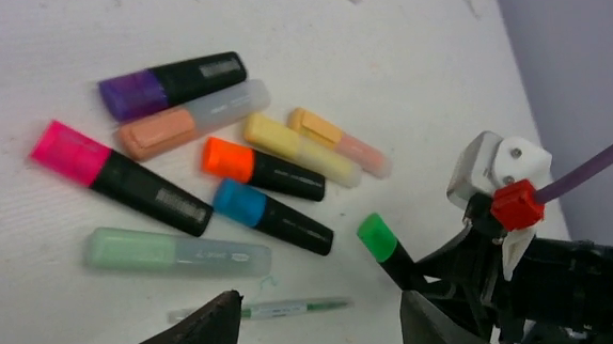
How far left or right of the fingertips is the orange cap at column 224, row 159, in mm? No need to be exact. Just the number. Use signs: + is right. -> -77
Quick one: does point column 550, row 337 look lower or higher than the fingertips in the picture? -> lower
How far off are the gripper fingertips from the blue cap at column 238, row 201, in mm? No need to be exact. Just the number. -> 165
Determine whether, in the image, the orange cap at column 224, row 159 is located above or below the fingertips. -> above
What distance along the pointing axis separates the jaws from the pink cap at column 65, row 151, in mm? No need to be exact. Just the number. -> 102
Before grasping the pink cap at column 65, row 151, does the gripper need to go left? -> yep
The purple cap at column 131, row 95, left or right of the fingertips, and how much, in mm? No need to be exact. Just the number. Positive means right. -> -124
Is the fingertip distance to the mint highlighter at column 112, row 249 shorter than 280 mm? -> yep
